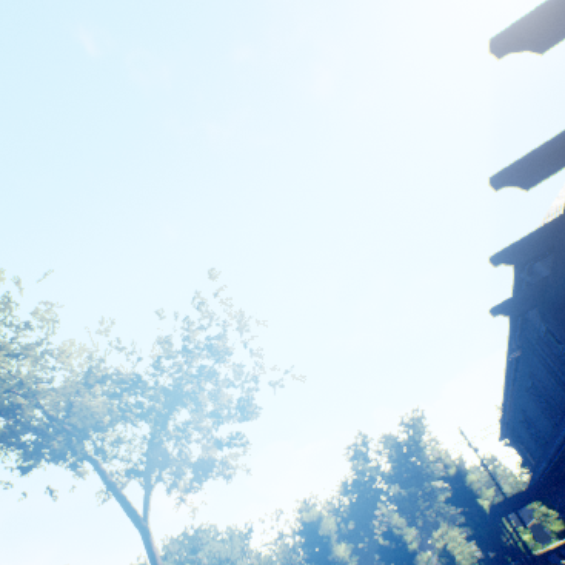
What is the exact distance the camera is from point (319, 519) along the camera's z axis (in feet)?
115

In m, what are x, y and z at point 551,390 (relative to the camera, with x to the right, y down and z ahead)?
(8.66, 3.66, 16.16)

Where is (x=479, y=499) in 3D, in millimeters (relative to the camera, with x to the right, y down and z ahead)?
(13066, 14704, 31720)

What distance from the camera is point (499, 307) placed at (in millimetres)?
4010

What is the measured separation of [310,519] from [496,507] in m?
19.2

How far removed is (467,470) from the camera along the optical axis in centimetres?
3474

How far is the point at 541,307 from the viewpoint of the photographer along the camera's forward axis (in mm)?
3862

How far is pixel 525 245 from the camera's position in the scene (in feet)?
11.0

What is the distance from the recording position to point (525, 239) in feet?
11.0

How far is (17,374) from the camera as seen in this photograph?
21413 mm

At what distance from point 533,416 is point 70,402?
20.4 metres

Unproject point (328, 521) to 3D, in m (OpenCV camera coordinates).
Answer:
(3.48, 18.48, 35.46)

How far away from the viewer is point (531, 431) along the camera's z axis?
71.6 feet

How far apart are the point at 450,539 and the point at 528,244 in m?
60.0

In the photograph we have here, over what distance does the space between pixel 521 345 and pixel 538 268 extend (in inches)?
209

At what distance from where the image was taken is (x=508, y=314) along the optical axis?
395 centimetres

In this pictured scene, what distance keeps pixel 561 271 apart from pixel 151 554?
2091 cm

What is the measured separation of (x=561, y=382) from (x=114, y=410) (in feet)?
63.8
